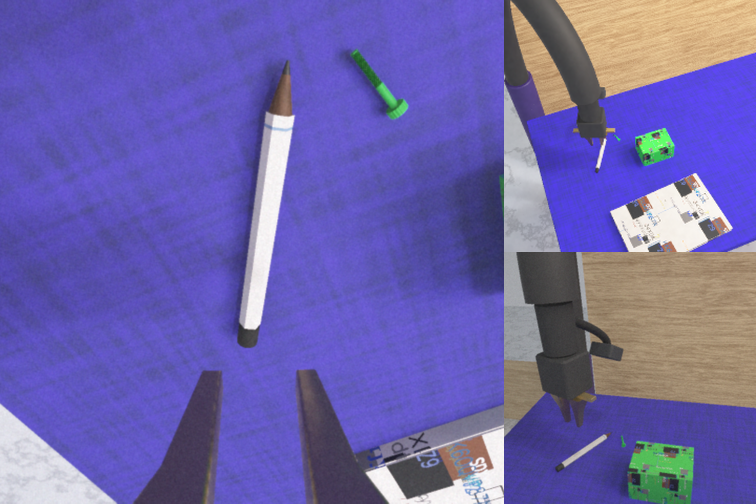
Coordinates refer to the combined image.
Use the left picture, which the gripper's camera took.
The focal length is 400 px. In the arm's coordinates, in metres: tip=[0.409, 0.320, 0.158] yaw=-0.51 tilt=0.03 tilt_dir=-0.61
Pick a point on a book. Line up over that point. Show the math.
Book: at (500, 454)
Where the gripper would land: (254, 266)
Offset right in the image ≈ 0.147 m
Offset up in the image ≈ -0.138 m
Image right, in the arm's axes = (cos(yaw), sin(yaw)) = (cos(-0.51), sin(-0.51)) = (0.873, -0.488)
Image up, in the arm's axes = (-sin(yaw), cos(yaw)) = (0.488, 0.873)
Move = offset right * image right + offset up * image up = 0.147 * (0.873, -0.488) + (-0.138) * (0.488, 0.873) = (0.061, -0.192) m
Target = tip + move = (0.409, 0.320) + (0.061, -0.192) = (0.470, 0.128) m
Length of the move = sqrt(0.061^2 + (-0.192)^2) = 0.201 m
Lined up before moving (within 0.02 m)? 0.201 >= 0.02, so no
